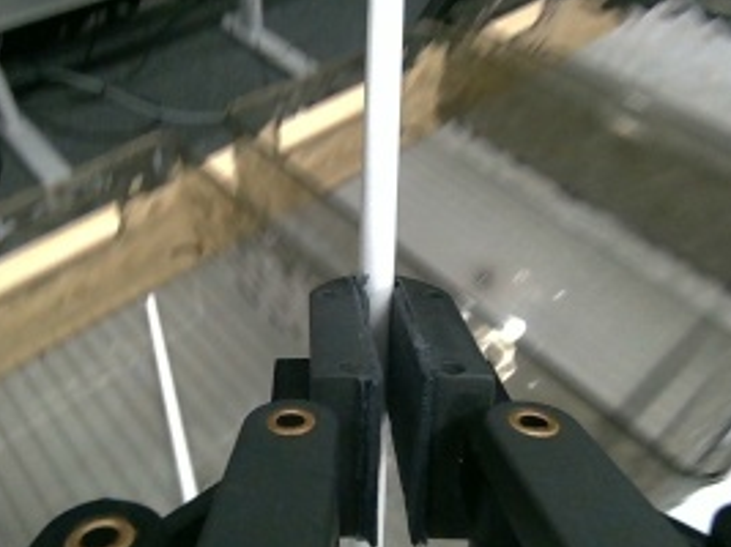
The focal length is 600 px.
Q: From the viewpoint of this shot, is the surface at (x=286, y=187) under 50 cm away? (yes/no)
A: Yes.
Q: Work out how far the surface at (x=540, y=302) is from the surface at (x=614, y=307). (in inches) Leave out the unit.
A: 1.5
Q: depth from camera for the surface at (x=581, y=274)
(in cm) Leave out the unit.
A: 34.3
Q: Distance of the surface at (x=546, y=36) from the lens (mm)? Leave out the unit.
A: 487
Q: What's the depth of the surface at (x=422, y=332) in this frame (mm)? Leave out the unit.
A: 89
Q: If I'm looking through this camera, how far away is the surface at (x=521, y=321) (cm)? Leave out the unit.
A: 31.9
